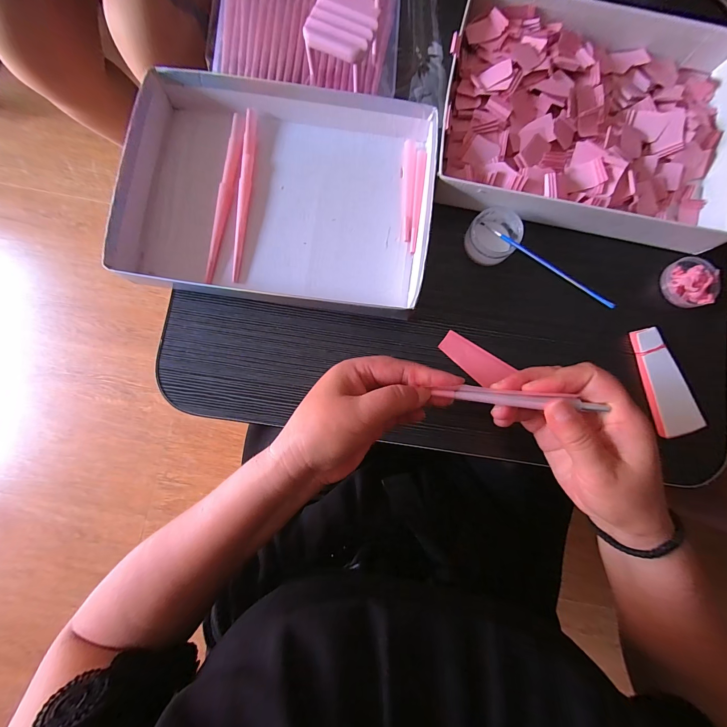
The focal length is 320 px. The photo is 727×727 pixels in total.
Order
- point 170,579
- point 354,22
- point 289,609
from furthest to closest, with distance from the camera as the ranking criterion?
point 354,22, point 170,579, point 289,609

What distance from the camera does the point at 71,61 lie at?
0.449 metres

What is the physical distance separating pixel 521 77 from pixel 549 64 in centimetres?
3.5

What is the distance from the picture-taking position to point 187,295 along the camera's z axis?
1.081 ft

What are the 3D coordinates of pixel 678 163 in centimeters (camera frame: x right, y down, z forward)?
(34.1, -21.7, 34.4)

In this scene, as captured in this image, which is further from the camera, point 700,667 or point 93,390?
point 93,390

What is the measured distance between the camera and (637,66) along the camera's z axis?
1.165 feet

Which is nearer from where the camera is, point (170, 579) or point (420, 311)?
point (170, 579)

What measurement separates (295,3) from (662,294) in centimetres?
52.3

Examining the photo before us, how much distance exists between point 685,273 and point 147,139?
57.1 centimetres

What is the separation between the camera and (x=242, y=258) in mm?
334

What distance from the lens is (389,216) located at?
0.344 m

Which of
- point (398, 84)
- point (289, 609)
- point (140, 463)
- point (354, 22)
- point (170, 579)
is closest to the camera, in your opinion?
point (289, 609)

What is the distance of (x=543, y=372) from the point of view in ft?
0.786

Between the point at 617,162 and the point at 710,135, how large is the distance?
0.135m

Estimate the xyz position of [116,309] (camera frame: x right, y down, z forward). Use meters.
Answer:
(-0.680, -0.148, 0.875)

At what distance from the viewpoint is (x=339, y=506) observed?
331 millimetres

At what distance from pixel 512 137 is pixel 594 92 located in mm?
104

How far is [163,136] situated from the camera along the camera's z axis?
343 mm

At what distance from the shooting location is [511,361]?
0.346m

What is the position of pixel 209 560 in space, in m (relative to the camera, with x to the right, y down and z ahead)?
(-0.111, 0.143, 0.230)

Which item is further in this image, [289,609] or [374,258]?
[374,258]

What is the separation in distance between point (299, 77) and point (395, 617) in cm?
50.7
